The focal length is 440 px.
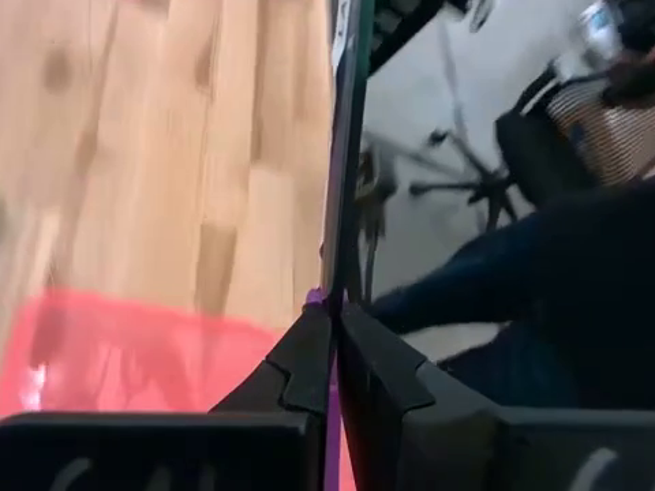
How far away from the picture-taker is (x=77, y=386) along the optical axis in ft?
0.806

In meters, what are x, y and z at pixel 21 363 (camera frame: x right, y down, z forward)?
(-0.171, 0.066, 0.233)

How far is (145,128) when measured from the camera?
0.330m

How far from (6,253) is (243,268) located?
0.156 meters

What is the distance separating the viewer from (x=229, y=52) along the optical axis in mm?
411

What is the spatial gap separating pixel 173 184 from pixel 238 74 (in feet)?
0.466

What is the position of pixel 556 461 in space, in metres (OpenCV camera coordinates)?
(0.019, 0.018, 0.037)

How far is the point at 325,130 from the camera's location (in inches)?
17.79

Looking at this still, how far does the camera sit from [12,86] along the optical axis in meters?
0.281

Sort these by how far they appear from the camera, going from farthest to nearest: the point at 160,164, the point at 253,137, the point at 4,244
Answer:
1. the point at 253,137
2. the point at 160,164
3. the point at 4,244

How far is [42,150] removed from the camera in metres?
0.279

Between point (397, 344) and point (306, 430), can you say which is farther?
point (397, 344)

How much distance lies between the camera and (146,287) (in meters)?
0.290

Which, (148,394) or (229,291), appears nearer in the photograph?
(148,394)

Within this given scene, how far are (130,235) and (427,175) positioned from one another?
1.691 metres

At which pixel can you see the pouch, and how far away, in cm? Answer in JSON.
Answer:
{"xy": [131, 358], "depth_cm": 26.9}

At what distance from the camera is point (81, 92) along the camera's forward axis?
309 mm

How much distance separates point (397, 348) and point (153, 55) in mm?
366
